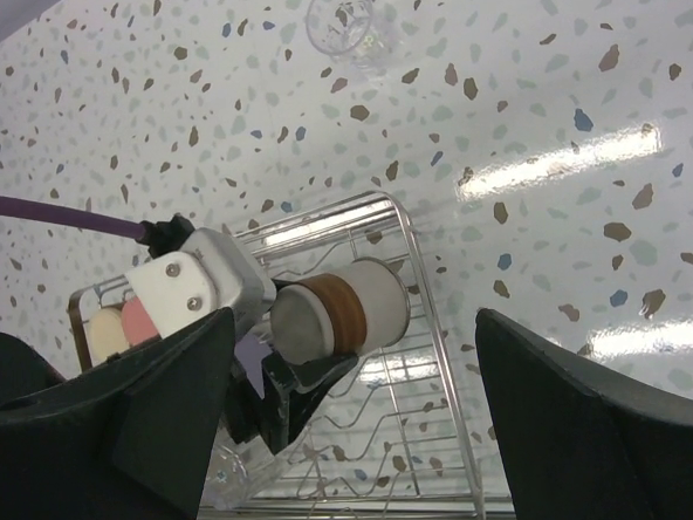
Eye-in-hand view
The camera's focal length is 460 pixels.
camera distance difference point (20,118) vs point (637,57)	324 mm.
camera distance difference point (308,35) vs point (560,42)	97 mm.
point (613,177) distance from lens	384 mm.
point (512,175) depth (from camera)	418 mm.
measured depth of point (480,70)	422 mm.
3D dist point (480,70) to point (560,42)	69 mm.
